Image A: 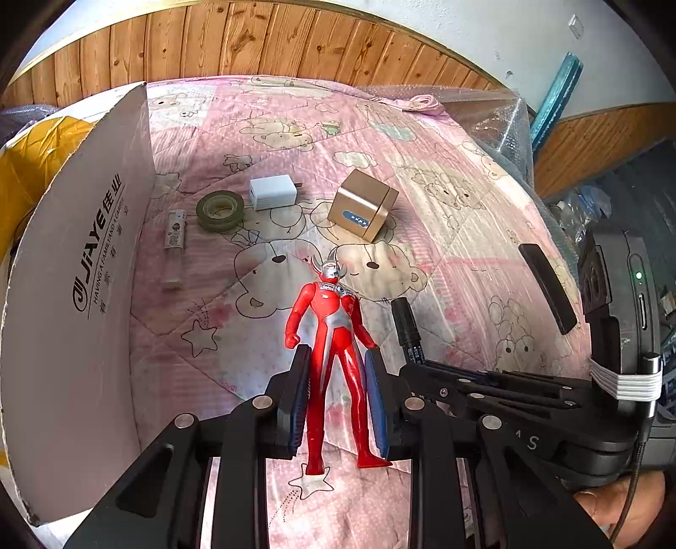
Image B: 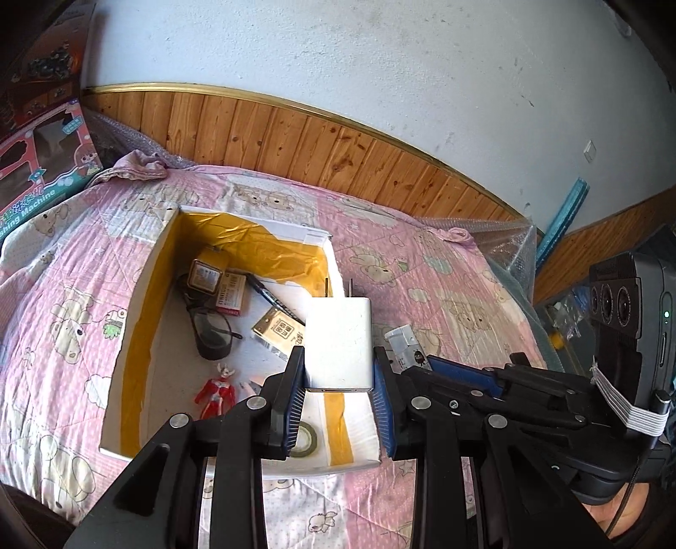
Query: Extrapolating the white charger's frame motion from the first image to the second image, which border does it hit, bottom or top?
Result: bottom
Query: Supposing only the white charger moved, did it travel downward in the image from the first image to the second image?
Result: yes
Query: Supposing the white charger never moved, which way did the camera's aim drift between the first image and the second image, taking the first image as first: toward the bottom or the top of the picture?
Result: the top
